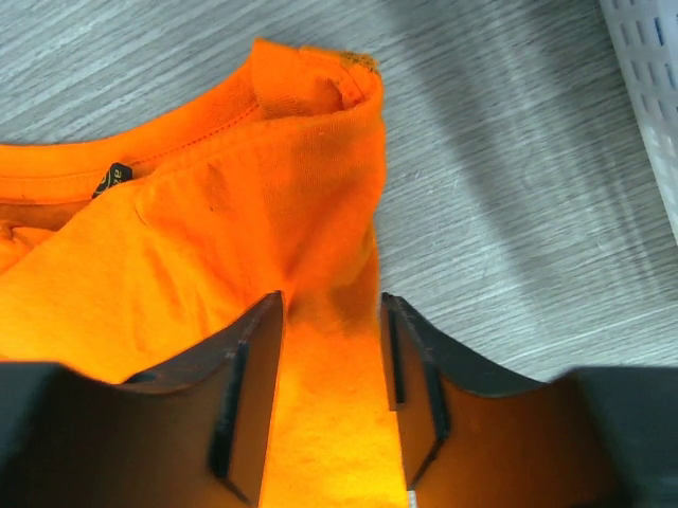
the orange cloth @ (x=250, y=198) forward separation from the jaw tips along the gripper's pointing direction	2 centimetres.
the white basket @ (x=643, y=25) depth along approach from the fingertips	3 centimetres.
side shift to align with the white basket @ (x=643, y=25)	8 centimetres right.
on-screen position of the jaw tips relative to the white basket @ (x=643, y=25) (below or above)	Below.
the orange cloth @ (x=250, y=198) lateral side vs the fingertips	Left.
